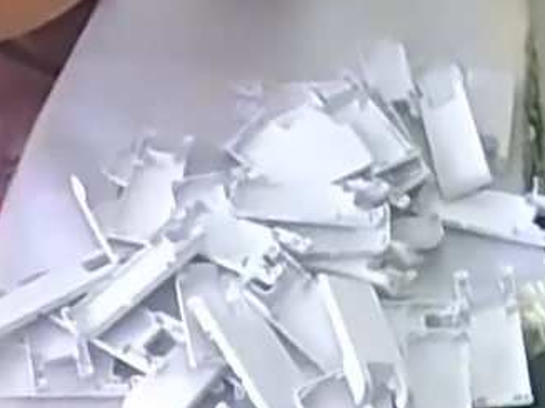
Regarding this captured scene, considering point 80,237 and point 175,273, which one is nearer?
point 175,273

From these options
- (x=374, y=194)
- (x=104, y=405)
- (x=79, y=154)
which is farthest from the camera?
(x=79, y=154)

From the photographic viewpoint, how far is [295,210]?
657mm

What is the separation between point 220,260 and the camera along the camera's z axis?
644 millimetres

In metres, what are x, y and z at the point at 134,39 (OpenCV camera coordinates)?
(-0.139, -0.166, 0.989)

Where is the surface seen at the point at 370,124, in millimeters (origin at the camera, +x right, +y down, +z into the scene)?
(77, -62, 755)

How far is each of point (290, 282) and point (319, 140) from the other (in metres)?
0.139

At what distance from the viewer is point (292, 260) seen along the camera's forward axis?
618mm

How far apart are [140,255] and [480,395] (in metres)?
0.241

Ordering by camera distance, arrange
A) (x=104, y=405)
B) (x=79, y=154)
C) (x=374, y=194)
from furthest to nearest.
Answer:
1. (x=79, y=154)
2. (x=374, y=194)
3. (x=104, y=405)

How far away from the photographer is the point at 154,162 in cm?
72.9

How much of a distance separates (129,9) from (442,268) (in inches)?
18.16

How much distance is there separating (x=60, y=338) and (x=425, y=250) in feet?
0.833

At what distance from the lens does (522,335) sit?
613mm

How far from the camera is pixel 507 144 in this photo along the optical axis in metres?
0.735

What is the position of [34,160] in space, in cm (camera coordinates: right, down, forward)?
(-18.5, -3.3, 75.7)

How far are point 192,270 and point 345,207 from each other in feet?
0.369

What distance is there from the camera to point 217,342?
22.77 inches

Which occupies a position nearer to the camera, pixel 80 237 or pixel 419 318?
pixel 419 318

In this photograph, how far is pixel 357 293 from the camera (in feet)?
2.034

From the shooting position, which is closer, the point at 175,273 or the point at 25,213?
the point at 175,273

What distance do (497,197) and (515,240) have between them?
45 millimetres

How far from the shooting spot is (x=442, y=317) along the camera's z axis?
2.022ft
